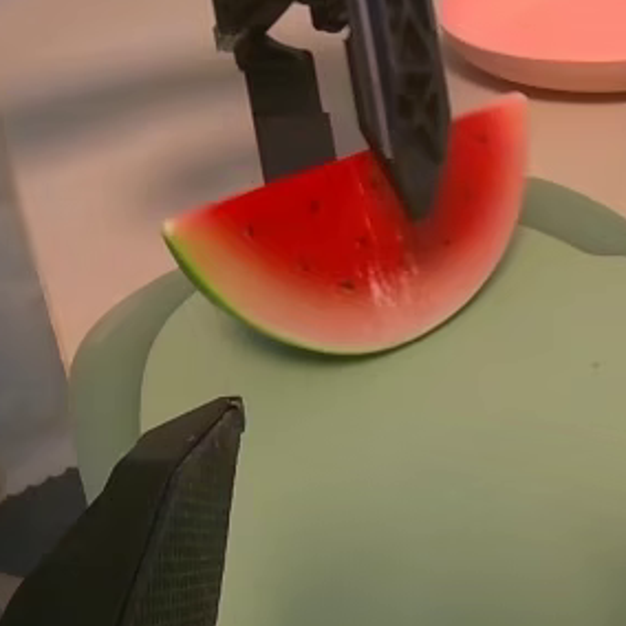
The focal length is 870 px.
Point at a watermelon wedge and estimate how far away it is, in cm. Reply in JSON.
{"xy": [314, 256], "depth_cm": 26.0}
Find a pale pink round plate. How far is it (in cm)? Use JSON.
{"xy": [594, 14], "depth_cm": 46.2}
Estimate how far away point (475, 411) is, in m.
0.26
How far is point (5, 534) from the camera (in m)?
1.11
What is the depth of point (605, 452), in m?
0.24
